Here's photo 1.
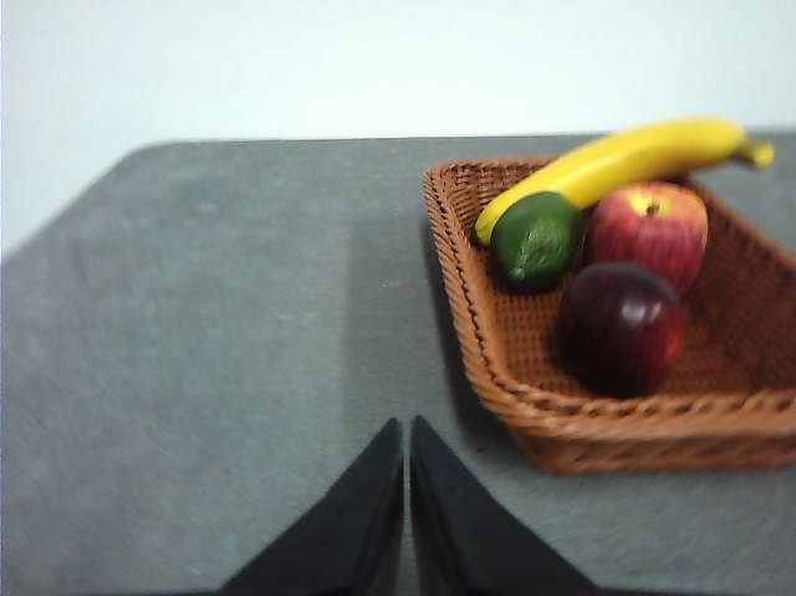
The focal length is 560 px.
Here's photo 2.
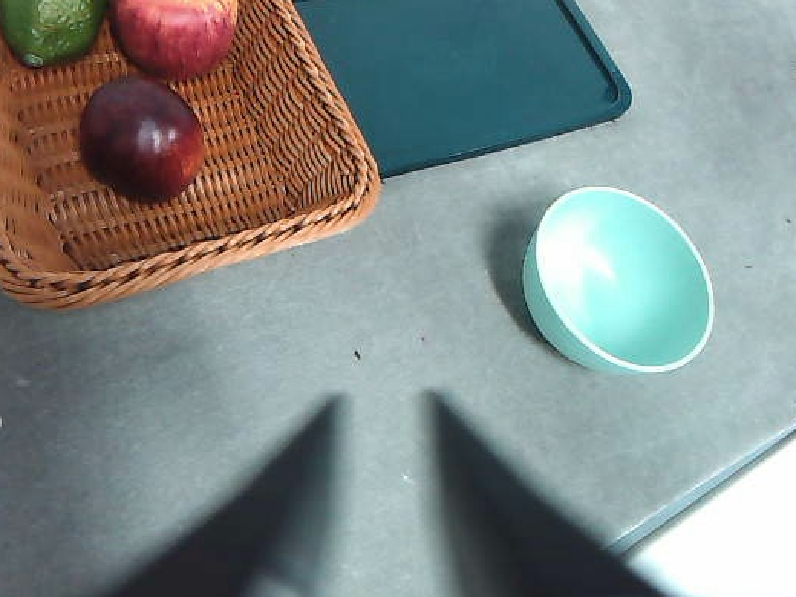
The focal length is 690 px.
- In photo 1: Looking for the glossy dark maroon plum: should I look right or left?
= right
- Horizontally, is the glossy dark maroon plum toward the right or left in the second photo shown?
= left
